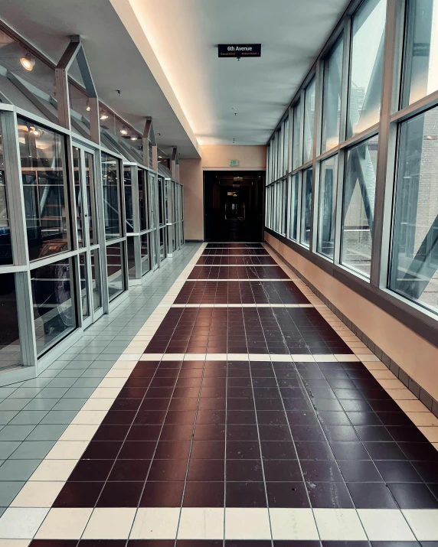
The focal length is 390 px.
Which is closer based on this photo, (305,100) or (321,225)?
(321,225)

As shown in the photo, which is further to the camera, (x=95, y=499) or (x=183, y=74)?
(x=183, y=74)

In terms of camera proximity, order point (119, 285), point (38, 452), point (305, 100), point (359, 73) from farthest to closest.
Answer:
point (305, 100), point (119, 285), point (359, 73), point (38, 452)

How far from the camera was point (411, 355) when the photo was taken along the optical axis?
10.1ft

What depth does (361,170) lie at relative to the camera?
4609 millimetres

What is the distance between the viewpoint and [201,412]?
9.29 feet

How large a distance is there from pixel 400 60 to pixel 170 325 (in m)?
3.63

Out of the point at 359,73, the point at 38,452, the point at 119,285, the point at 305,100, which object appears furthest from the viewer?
the point at 305,100

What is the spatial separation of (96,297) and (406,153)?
13.2ft

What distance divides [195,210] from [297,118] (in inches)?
283

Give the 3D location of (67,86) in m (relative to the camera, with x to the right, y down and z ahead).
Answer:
(-1.56, -1.93, 4.07)

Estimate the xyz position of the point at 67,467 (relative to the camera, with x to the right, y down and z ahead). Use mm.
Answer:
(-860, 1106, 2246)

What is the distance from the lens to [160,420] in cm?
274

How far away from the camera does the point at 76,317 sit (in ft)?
14.6

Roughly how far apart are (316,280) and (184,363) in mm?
3417

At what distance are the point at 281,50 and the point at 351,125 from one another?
2040mm

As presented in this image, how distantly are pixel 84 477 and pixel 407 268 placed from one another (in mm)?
2905

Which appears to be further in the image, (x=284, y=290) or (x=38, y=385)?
(x=284, y=290)

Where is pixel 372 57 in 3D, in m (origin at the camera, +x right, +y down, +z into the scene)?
(1.62, -2.27, 4.16)

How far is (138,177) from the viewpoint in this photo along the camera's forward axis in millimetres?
7391

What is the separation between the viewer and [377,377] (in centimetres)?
339

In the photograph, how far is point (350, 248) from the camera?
199 inches

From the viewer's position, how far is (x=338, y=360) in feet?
12.3
